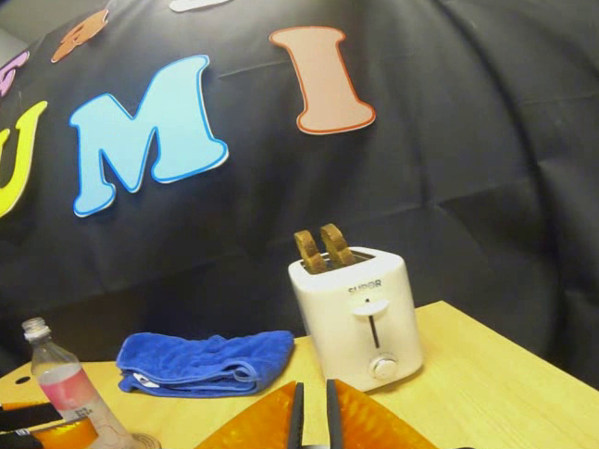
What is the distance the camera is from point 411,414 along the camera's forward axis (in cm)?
23.1

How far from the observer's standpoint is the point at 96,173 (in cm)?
48.7

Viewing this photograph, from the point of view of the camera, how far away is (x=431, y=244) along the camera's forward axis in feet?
1.824

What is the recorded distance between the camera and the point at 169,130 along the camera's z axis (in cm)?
49.8

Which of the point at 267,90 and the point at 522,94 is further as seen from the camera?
the point at 267,90

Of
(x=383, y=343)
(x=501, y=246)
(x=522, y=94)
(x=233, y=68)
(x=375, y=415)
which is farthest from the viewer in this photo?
(x=233, y=68)

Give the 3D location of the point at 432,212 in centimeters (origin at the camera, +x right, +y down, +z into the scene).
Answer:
(26.6, -3.2, 55.4)

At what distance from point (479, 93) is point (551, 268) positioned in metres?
0.400

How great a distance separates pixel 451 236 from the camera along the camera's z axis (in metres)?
0.538

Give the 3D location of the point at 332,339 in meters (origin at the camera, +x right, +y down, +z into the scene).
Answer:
(0.035, 0.139, 0.294)

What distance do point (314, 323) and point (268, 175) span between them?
322 millimetres

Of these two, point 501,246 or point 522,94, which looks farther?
point 501,246

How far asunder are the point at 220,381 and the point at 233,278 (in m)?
0.216

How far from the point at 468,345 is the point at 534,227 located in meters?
0.275

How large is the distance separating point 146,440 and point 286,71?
0.734 meters

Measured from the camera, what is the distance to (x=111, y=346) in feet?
1.629

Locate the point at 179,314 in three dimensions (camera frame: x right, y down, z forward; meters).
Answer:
(-0.232, 0.189, 0.510)

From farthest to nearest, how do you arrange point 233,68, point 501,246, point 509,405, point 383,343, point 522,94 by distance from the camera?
point 233,68, point 501,246, point 522,94, point 383,343, point 509,405

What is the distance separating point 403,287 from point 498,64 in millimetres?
526

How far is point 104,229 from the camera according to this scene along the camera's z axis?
489mm

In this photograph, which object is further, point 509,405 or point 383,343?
point 383,343

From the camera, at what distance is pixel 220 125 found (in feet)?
1.687

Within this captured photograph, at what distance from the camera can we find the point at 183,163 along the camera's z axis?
49.7 cm
